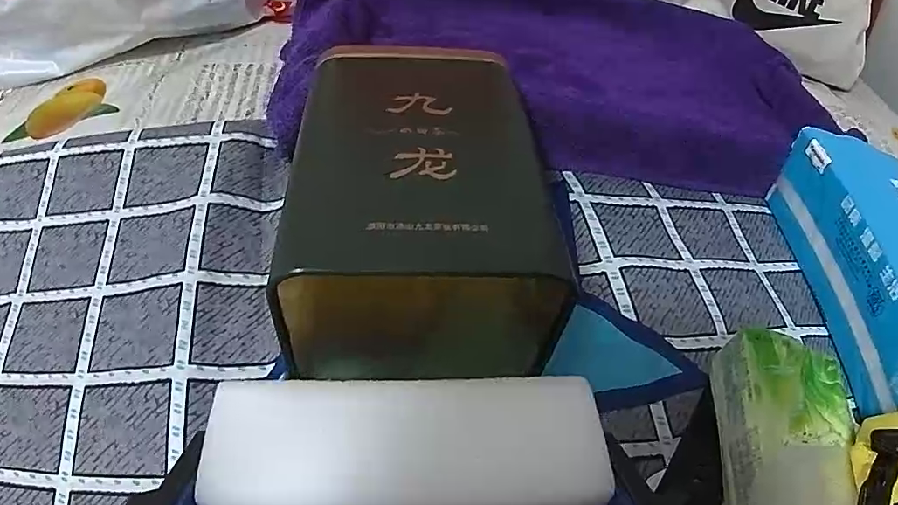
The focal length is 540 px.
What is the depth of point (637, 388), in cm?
17.5
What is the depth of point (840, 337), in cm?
18.4
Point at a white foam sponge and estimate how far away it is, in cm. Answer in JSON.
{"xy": [404, 478], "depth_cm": 9.2}
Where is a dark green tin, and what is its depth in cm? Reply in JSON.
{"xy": [417, 215], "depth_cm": 13.7}
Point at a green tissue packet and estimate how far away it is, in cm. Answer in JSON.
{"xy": [779, 435], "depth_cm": 12.1}
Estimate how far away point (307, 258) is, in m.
0.129
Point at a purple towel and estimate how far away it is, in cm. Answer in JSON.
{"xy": [588, 66], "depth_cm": 31.8}
